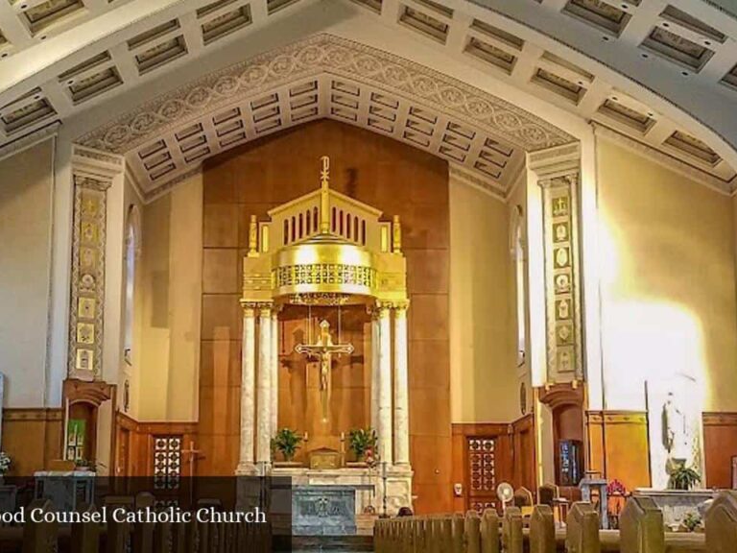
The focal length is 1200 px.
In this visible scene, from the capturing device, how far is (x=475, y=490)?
19.8 m

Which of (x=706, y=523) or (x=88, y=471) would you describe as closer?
(x=706, y=523)

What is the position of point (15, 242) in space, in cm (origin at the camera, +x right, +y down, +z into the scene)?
(-497, -48, 1670)

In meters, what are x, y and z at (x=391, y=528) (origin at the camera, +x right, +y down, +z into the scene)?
(0.21, 2.31, 11.01)

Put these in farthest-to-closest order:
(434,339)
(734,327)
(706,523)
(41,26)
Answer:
(434,339) > (734,327) > (41,26) > (706,523)

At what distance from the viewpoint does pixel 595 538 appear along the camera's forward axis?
2.53 m

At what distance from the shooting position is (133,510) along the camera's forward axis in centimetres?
494

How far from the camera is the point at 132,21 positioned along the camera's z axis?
14075mm

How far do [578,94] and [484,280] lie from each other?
4.64 meters

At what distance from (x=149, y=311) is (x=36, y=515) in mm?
17164

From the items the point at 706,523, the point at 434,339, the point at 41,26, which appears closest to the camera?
the point at 706,523

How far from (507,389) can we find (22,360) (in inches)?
314

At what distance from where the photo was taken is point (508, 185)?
19.9 metres

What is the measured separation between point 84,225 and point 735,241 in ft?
30.4

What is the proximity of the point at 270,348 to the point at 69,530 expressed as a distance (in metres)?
15.5

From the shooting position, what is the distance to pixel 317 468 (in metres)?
18.9

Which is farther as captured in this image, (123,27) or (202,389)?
(202,389)

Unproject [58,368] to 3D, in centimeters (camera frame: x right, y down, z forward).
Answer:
(-427, 126, 1633)

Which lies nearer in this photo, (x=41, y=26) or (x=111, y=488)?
(x=41, y=26)

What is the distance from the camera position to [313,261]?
61.7ft

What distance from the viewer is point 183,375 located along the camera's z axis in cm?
1991

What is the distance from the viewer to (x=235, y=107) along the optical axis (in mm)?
18263

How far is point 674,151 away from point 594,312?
8.25 ft
